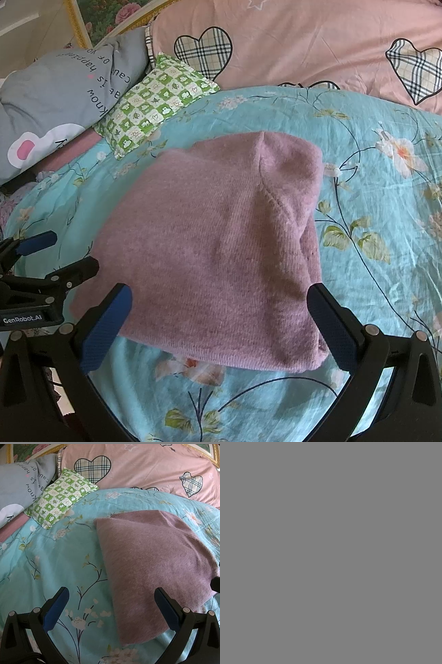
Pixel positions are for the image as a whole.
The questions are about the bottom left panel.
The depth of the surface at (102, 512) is 38.4 cm.
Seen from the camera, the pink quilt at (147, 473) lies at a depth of 40.3 cm.
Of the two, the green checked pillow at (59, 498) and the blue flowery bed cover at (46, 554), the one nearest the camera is the blue flowery bed cover.
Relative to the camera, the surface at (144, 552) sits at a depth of 15.2 cm.
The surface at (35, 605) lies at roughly 14.5 cm from the camera.
